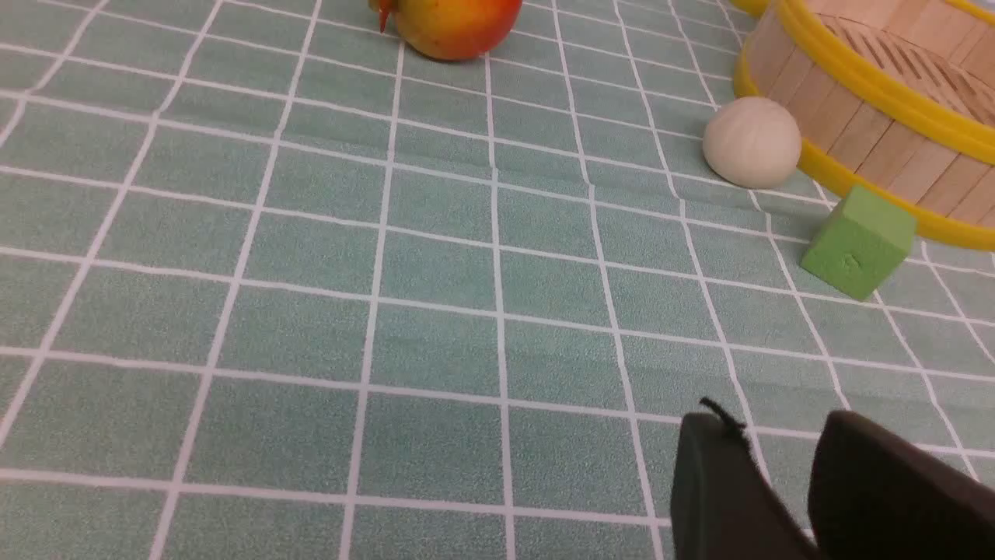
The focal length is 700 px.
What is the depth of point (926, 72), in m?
0.493
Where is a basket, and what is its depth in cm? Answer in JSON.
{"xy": [871, 133], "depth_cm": 37.3}
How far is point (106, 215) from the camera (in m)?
0.250
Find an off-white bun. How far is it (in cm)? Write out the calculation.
Pixel: (752, 141)
Edges: (704, 130), (800, 154)
Apparent span = sqrt((800 - 704)**2 + (154 - 130)**2) = 99 px
Actual span ~ 5.0 cm
Depth = focal length * actual span / apparent span = 700 * 5.0 / 99 = 35.4 cm
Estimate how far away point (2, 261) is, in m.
0.226
